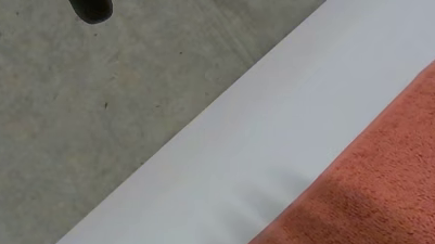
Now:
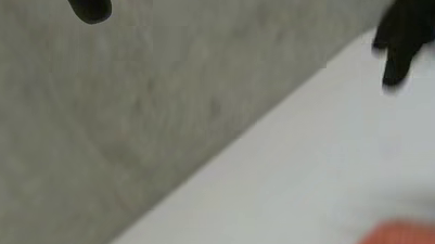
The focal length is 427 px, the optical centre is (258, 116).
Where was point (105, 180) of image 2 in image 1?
[217, 26]
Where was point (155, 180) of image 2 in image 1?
[265, 27]
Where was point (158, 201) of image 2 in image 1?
[270, 48]
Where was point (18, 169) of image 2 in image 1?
[137, 13]
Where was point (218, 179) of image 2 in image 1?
[331, 15]
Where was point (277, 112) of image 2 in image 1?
out of view
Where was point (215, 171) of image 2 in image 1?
[326, 12]
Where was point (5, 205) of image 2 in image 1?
[130, 48]
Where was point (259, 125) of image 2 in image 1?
out of view
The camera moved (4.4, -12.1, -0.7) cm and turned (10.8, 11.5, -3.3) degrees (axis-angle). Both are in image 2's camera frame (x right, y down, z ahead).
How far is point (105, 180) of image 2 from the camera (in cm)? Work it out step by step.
In image 1: (217, 26)
Lens distortion: small
Corrected for the turn = (217, 26) rotated by (-10.8, -11.5, 3.3) degrees = (132, 101)
Parallax in y = 101 - 180 = -79 px
Pixels from centre = 101 - 116 = -15 px
Depth = (focal length * move down - pixels from centre * move ahead) / parallax = (427 * (-12.1) - (-15) * (-0.7)) / (-79) = (-5166.7 - 10.5) / (-79) = -5177.2 / (-79) = 65.5 cm
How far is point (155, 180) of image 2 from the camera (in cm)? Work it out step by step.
In image 1: (265, 27)
Lens distortion: small
Corrected for the turn = (265, 27) rotated by (-10.8, -11.5, 3.3) degrees = (182, 106)
Parallax in y = 106 - 180 = -74 px
Pixels from centre = 106 - 116 = -10 px
Depth = (focal length * move down - pixels from centre * move ahead) / parallax = (427 * (-12.1) - (-10) * (-0.7)) / (-74) = (-5166.7 - 7) / (-74) = -5173.7 / (-74) = 69.9 cm
